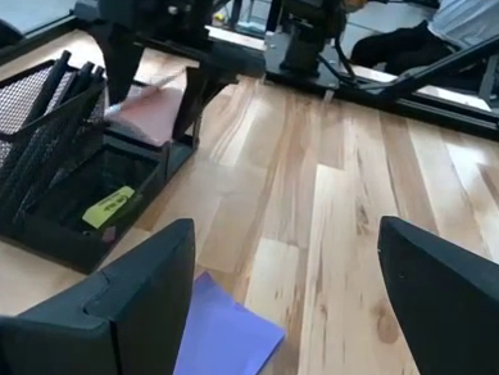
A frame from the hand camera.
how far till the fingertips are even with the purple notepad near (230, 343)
127 mm

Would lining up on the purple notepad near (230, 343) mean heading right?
no

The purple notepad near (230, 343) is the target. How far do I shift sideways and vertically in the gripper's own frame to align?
29 mm to the left and 154 mm down

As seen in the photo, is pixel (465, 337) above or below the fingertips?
below

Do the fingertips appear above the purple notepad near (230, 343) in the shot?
yes

